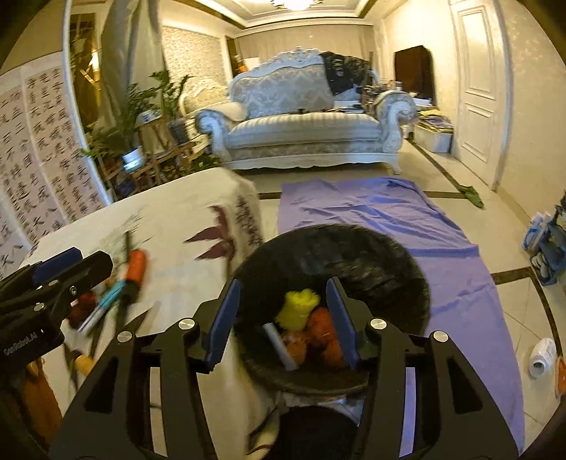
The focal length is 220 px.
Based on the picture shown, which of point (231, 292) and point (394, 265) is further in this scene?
point (394, 265)

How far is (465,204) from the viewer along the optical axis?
121.1 cm

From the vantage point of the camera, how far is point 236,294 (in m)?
0.109

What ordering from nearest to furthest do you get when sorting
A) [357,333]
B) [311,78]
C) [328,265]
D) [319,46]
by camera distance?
[357,333], [328,265], [311,78], [319,46]

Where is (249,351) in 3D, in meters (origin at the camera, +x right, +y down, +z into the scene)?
(-0.040, 0.141, 0.222)

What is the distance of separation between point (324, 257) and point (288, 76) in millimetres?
2231

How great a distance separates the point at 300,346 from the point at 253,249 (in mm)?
211

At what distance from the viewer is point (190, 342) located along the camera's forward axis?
0.068m

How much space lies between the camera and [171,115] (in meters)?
1.315

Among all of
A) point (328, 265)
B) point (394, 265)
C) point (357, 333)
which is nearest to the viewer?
point (357, 333)

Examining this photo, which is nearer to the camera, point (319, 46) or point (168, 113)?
point (168, 113)

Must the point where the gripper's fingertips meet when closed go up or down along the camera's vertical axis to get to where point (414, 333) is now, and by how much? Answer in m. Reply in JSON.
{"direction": "down", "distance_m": 0.085}

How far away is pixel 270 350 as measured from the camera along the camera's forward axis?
30.5 centimetres

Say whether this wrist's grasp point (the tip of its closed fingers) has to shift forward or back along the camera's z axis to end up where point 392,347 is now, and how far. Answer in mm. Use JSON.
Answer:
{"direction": "back", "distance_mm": 69}

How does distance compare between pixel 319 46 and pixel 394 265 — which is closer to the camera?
pixel 394 265

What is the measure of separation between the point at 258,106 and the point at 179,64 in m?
1.968

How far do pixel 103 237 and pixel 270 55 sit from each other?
6.090 metres

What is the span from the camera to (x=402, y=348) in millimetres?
60

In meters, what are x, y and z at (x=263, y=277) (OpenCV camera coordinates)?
(-0.033, 0.078, 0.339)

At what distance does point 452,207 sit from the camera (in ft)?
3.965

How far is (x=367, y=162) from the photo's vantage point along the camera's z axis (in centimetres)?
165.2

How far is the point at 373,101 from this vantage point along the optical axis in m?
1.499

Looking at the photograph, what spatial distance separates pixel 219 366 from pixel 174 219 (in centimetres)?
24.2

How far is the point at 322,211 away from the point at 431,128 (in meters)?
1.883

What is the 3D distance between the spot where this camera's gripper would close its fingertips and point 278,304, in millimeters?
239

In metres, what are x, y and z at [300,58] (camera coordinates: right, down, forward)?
(0.186, -1.845, 1.830)

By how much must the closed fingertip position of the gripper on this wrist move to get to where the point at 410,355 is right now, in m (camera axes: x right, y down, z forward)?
(0.045, 0.010, -0.069)
